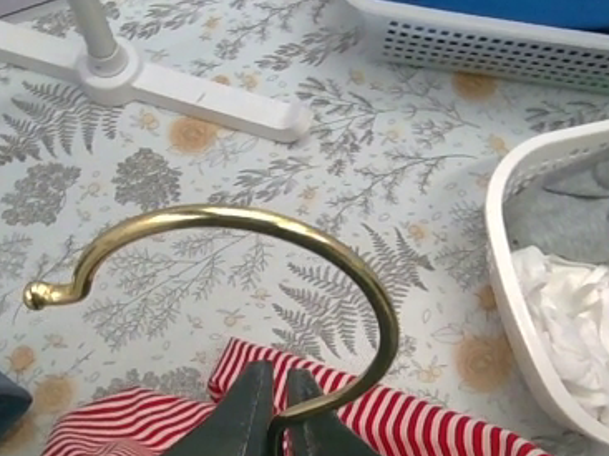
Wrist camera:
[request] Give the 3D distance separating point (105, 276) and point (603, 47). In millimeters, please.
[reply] That's roughly 426 millimeters.
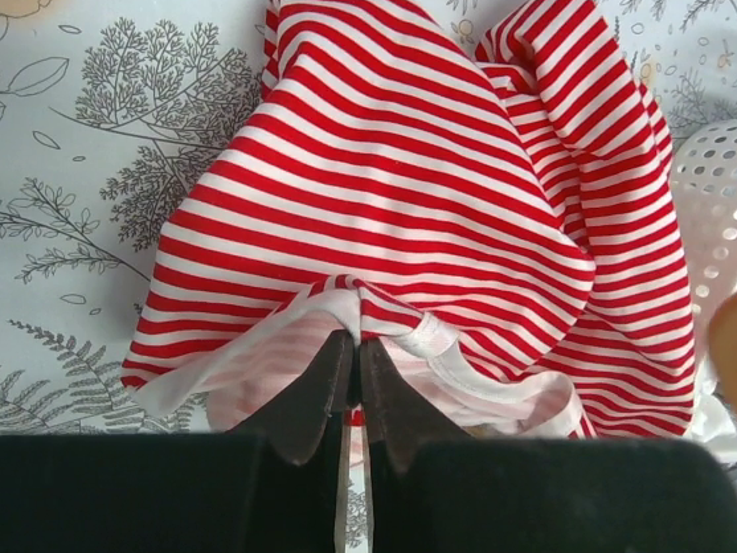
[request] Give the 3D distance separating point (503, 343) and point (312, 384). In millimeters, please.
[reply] That's roughly 152 millimeters.
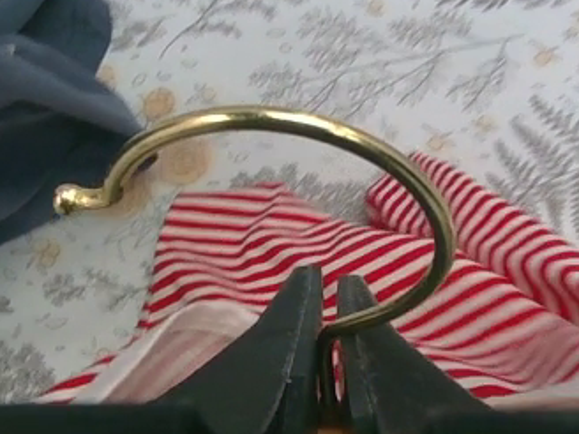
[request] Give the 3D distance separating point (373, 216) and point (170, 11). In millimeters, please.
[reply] That's roughly 180 millimeters.
